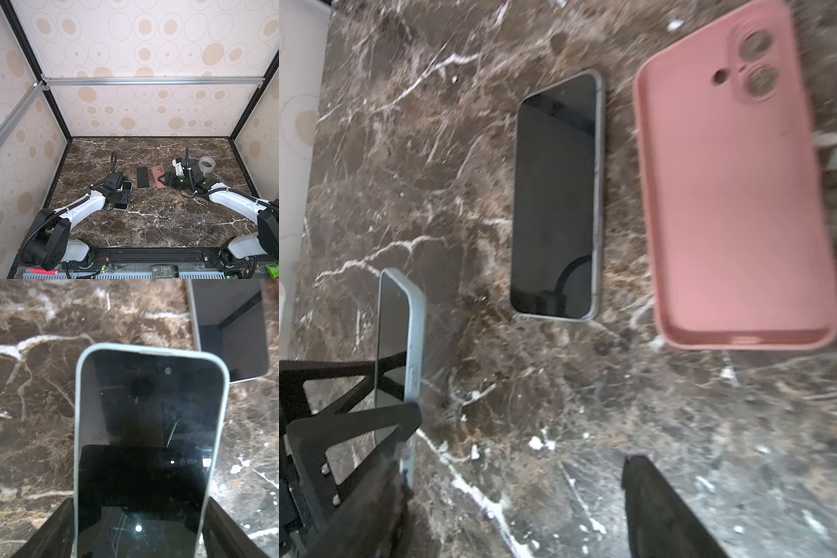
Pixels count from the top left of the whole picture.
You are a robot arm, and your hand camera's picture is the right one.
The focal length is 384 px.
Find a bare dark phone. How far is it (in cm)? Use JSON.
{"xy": [556, 198], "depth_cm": 25.0}
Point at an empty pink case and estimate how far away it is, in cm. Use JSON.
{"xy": [737, 187], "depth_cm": 18.3}
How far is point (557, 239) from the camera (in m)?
0.247
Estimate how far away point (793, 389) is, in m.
0.163
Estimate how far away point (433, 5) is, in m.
0.397
